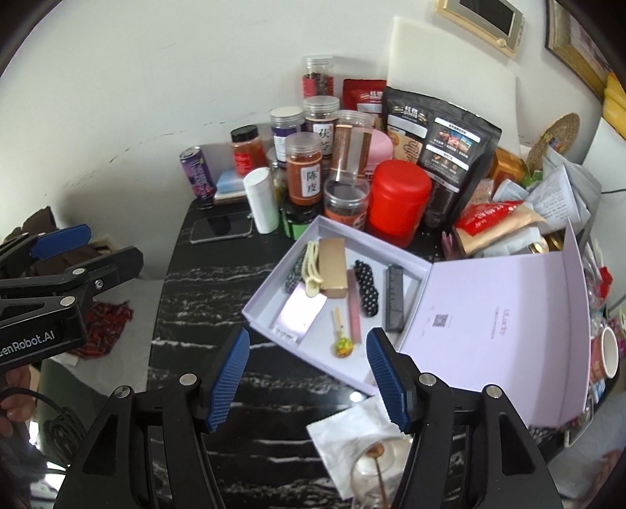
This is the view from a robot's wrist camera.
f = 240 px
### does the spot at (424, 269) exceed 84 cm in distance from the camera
no

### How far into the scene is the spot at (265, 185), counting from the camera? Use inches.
about 15.7 in

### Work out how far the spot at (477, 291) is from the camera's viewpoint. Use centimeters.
about 25.8 cm

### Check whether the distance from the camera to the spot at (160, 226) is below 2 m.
yes

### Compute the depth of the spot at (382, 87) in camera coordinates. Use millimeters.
about 367 mm

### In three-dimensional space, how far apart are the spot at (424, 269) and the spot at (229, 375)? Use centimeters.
about 37.2 cm

